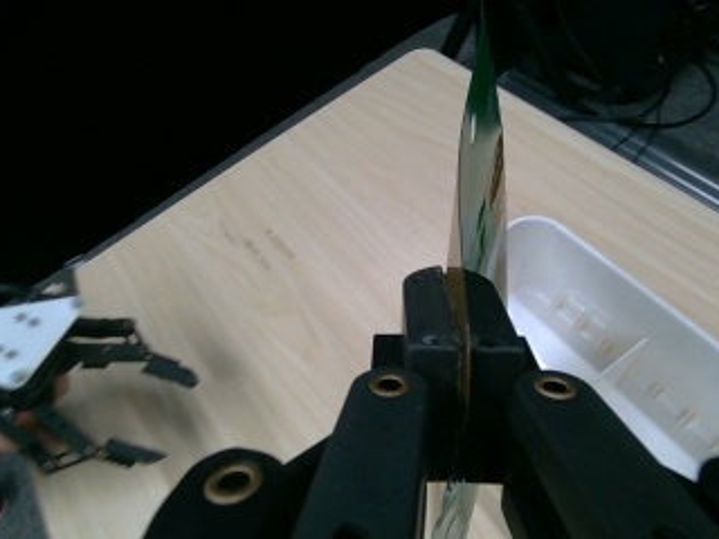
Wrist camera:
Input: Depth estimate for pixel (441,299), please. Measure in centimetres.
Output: Roughly 9.6 centimetres.
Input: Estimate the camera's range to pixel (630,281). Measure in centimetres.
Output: Roughly 30.6 centimetres.
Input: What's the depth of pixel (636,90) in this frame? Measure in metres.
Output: Roughly 1.298 metres.
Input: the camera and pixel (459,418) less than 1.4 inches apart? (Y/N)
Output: N.
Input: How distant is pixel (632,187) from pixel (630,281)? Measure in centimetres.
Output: Roughly 18.9 centimetres.
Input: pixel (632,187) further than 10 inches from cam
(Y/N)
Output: Y.
